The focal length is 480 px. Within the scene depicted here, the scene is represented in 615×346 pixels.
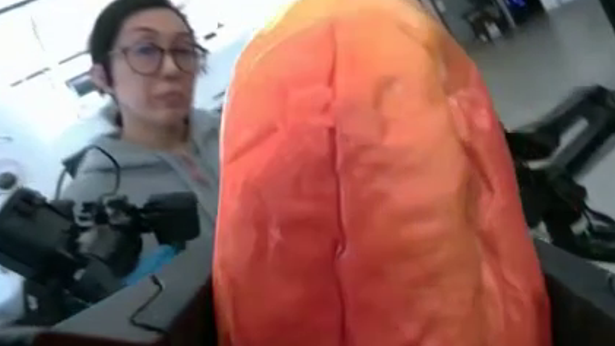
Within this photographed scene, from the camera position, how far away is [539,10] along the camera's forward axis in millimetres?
4959

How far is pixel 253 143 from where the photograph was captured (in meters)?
0.078

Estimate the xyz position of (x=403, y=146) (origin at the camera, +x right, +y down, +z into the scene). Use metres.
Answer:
(0.015, -0.004, 0.073)

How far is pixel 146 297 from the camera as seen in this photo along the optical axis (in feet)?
0.223

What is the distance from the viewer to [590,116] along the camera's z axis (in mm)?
846

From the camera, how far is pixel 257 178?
75mm

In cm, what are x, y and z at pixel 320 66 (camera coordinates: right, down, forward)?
(0.2, -1.7, 7.6)

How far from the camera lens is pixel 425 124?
7.4cm

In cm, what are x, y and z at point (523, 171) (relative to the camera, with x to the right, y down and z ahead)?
(33.9, -0.3, 73.8)

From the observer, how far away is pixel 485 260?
7.1 centimetres

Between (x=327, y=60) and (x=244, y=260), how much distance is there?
0.113 feet

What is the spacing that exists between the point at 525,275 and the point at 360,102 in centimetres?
3.7

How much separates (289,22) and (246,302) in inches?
1.86

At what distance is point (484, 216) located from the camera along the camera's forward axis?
7.2 cm

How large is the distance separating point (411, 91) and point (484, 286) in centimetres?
3.2

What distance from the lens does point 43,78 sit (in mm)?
1781

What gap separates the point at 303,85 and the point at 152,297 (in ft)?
0.128

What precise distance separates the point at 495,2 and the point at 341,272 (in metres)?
5.455
